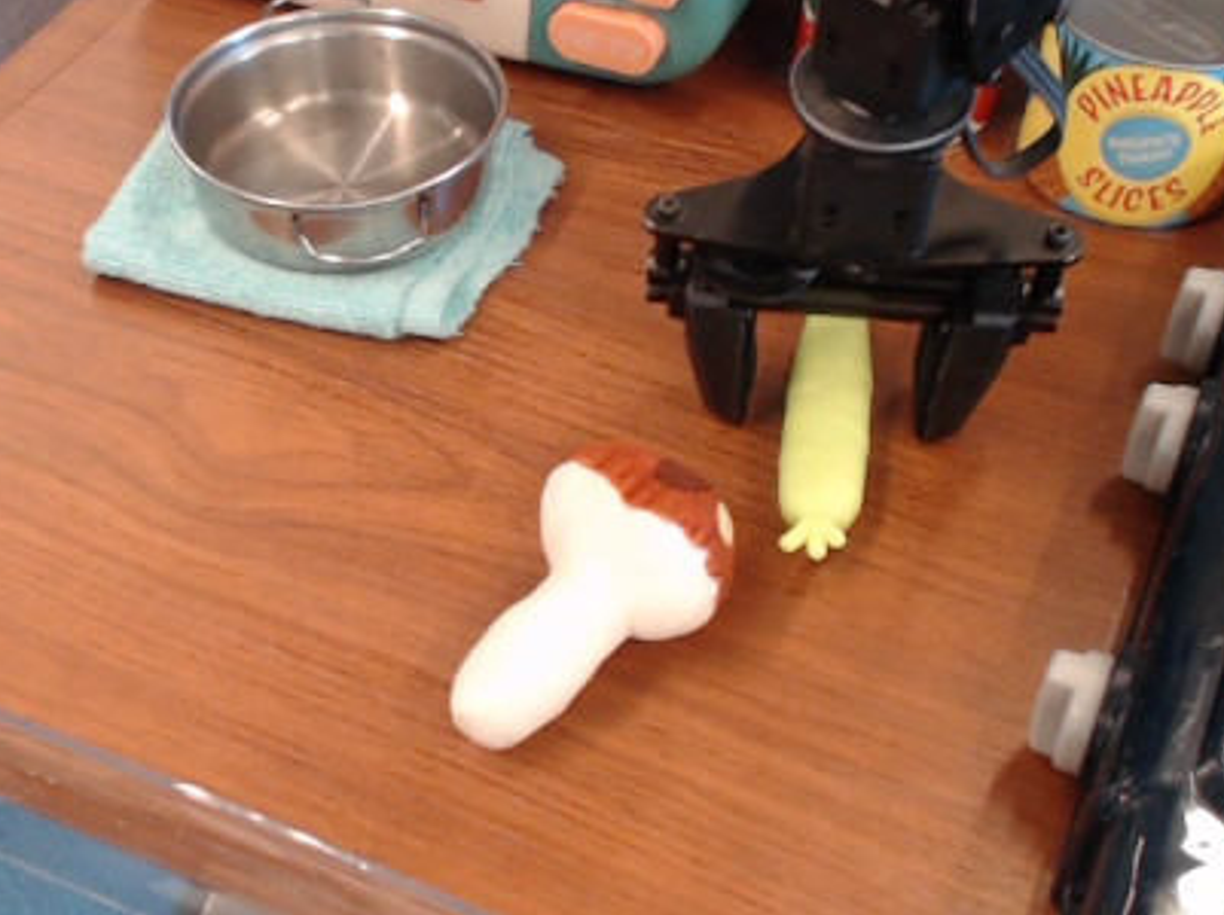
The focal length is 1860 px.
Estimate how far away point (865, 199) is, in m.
0.42
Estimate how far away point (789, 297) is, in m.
0.46
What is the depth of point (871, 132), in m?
0.40
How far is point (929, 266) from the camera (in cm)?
43.9
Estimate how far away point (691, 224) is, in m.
0.45
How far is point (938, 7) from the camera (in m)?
0.37
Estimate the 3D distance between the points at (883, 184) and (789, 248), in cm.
3.2
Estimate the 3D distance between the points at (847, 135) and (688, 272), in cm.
7.2
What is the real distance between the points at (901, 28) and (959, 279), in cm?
9.5
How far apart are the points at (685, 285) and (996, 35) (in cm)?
10.9
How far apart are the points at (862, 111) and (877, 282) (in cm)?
6.5
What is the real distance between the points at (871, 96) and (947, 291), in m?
0.07
